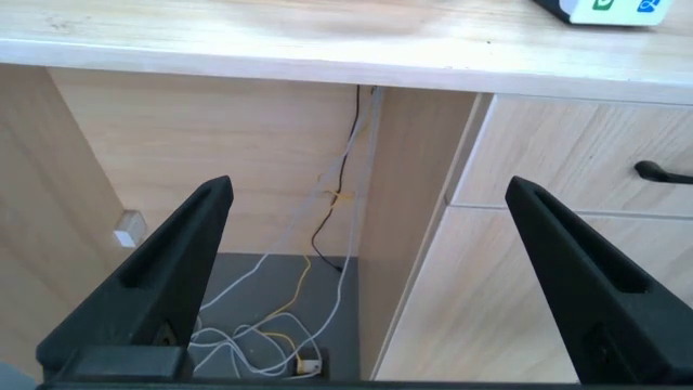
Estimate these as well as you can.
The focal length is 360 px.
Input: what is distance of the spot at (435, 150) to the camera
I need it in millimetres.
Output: roughly 389 millimetres
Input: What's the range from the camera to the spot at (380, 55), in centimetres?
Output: roughly 26.6 centimetres
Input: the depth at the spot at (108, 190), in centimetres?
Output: roughly 104.6 centimetres
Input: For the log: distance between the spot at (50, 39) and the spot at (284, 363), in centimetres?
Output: roughly 99.2 centimetres
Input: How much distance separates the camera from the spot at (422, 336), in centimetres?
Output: roughly 60.0 centimetres
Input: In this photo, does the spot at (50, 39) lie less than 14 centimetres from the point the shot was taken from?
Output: no
